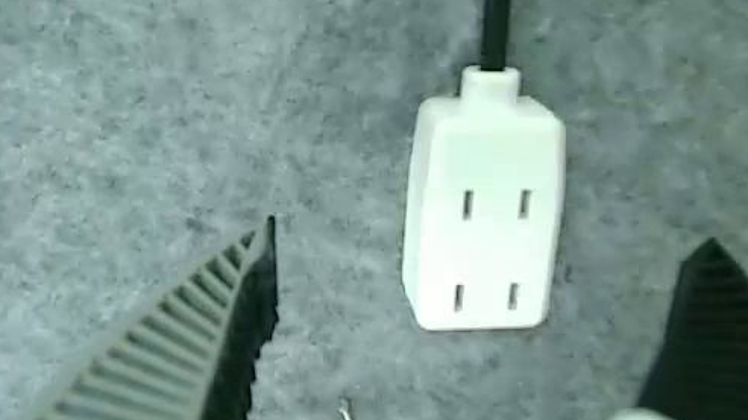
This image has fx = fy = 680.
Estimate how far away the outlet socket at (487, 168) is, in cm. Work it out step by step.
True size ≈ 5.6 cm
Edges: (476, 328), (494, 71)
Size in pixels = sqrt((494 - 476)^2 + (328 - 71)^2) = 258 px
Depth = focal length * true size / size in pixels = 680 * 5.6 / 258 = 14.8 cm
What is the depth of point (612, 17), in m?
0.15
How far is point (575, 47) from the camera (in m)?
0.15
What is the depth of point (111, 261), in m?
0.16
